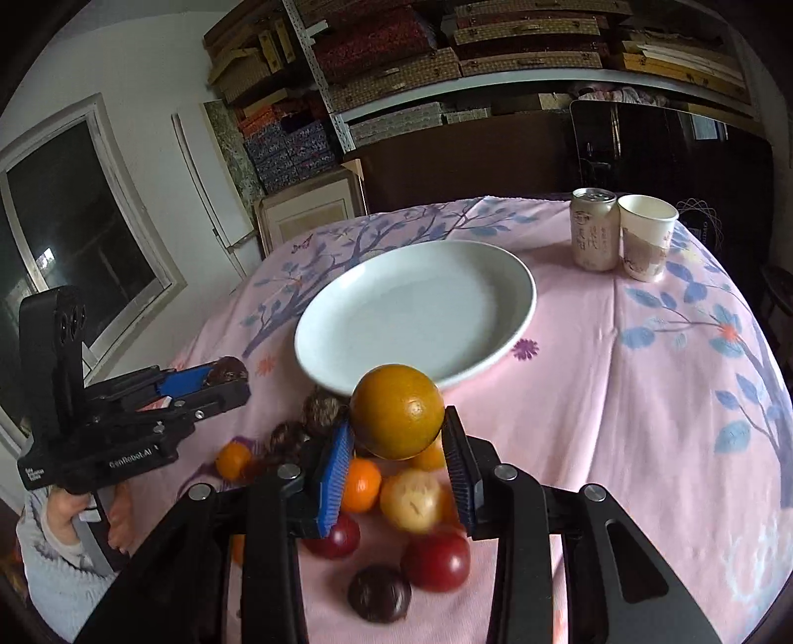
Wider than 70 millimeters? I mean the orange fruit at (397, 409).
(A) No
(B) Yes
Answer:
(A)
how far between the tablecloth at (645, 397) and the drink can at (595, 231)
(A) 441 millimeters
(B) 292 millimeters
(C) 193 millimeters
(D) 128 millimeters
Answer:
(C)
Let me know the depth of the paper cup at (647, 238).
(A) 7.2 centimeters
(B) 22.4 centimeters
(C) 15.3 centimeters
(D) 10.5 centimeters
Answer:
(B)
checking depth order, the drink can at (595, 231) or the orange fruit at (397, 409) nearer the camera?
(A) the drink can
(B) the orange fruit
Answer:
(B)
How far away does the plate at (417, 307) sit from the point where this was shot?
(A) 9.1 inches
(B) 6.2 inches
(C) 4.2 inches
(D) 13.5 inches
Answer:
(D)
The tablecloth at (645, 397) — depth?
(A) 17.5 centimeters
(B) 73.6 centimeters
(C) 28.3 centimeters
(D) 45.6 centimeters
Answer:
(A)
